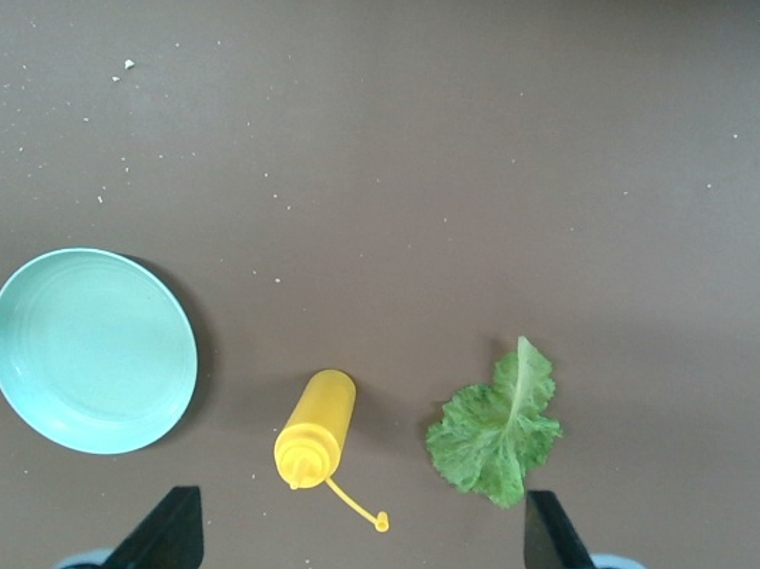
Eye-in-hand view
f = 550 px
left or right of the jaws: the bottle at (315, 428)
From what I can see, left.
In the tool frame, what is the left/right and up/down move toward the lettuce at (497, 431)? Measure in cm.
In the gripper frame, pointing the fingers straight at the lettuce at (497, 431) calls for a shift of 9.9 cm to the right and 9.8 cm down.
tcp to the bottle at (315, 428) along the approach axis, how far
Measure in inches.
8.7 in forward.
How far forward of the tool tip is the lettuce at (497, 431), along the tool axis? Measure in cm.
33.3 cm along the approach axis.
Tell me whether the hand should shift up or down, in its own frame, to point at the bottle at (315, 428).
For pointing at the bottle at (315, 428), the required vertical shift in the tool frame is down.
